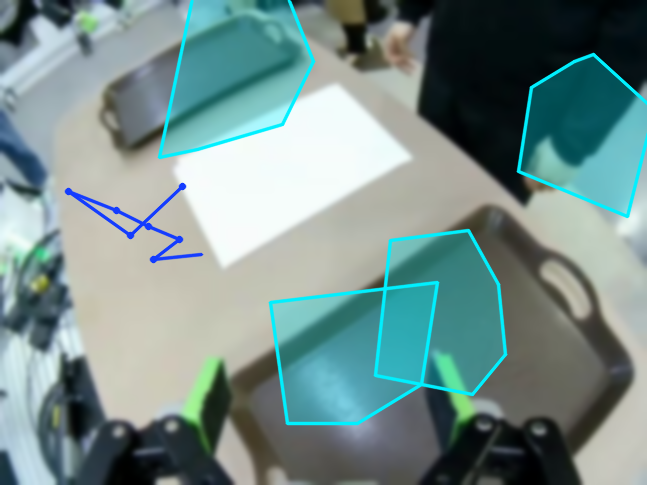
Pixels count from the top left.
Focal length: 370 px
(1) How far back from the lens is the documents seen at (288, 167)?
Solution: Approximately 50.9 cm.
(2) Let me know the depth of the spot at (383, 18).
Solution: Approximately 223.7 cm.
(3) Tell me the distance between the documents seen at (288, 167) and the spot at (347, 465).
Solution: Approximately 39.0 cm.
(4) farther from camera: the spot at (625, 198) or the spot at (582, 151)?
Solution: The spot at (625, 198).
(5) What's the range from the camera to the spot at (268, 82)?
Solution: Approximately 61.5 cm.
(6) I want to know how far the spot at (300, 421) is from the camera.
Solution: Approximately 35.0 cm.
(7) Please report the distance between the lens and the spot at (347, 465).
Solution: Approximately 32.5 cm.
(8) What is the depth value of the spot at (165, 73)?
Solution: Approximately 68.4 cm.
